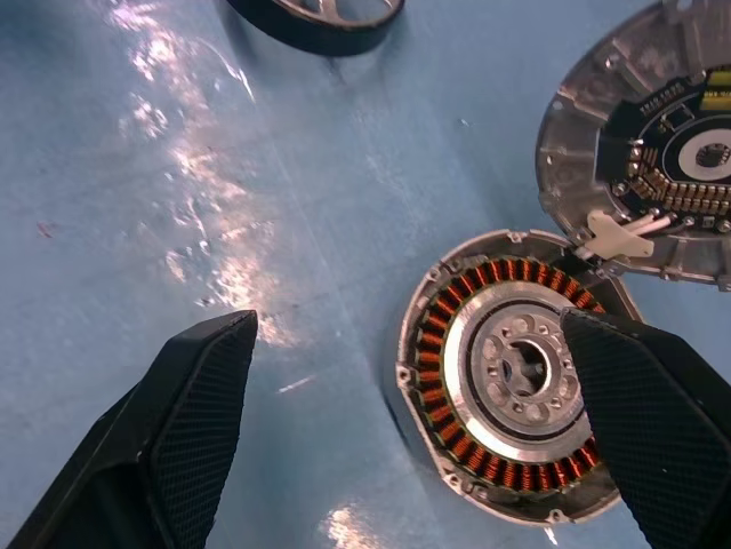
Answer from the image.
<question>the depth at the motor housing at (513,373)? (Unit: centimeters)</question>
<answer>Somewhere near 16 centimeters.</answer>
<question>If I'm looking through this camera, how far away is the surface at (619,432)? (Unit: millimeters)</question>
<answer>About 82 millimeters from the camera.</answer>
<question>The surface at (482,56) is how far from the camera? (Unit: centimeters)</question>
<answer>Somewhere near 24 centimeters.</answer>
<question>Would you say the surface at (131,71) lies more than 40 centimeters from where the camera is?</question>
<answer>No</answer>
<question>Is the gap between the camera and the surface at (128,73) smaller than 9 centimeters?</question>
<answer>No</answer>
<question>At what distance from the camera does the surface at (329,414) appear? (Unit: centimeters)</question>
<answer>It's about 17 centimeters away.</answer>
